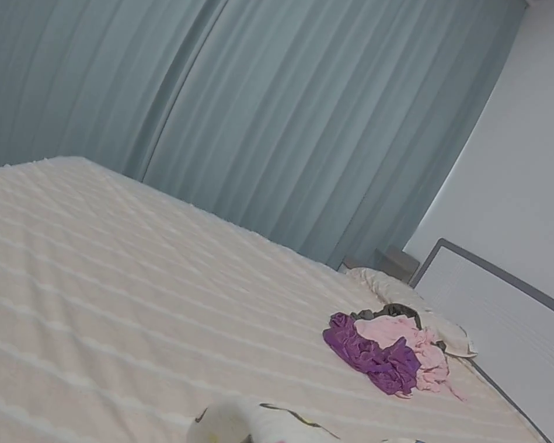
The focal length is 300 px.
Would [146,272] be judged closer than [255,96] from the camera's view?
Yes

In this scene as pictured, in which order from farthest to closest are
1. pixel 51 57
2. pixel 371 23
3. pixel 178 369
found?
pixel 371 23 > pixel 51 57 > pixel 178 369

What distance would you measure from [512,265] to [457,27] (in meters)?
1.569

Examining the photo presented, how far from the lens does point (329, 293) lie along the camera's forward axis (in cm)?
112.0

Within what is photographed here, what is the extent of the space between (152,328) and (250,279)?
1.441ft

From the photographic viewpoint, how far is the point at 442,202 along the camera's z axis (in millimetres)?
1874

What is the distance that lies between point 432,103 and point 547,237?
1.098 meters

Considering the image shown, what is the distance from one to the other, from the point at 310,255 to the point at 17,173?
1555 mm

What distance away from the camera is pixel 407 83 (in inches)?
68.17

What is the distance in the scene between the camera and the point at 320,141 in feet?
5.691

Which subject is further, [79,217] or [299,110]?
[299,110]

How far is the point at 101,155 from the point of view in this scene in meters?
1.529

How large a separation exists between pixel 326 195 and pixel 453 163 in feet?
3.131

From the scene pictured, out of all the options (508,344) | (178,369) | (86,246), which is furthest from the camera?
(508,344)

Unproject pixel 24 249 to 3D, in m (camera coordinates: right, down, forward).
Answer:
(-0.467, 0.033, 0.460)

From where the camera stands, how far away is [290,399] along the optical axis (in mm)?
441

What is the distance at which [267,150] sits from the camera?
66.60 inches

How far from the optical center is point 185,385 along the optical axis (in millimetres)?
368

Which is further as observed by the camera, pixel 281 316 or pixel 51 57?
pixel 51 57

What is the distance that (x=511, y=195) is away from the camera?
1.380 m

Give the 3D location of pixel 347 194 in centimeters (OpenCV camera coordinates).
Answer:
(42.4, -16.9, 183.4)

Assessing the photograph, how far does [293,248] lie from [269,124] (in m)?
0.736

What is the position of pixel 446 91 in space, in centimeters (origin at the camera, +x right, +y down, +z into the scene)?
(108.5, -87.6, 178.7)
